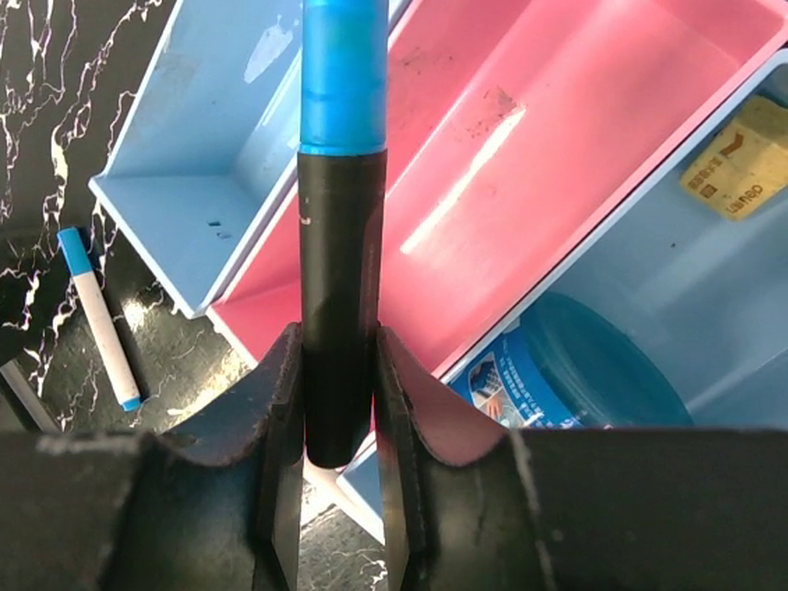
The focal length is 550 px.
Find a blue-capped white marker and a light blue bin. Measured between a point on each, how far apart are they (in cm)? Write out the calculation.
Blue-capped white marker: pixel (98, 315), depth ≈ 34.8 cm
Light blue bin: pixel (197, 176), depth ≈ 25.7 cm
Difference across the image ≈ 11.5 cm
Depth difference = 34.8 - 25.7 = 9.1 cm
Straight-line distance = √(difference across the image² + depth difference²) = √(11.5² + 9.1²) = 14.7 cm
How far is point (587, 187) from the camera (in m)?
0.191
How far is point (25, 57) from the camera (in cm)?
34.6
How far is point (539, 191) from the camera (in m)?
0.201
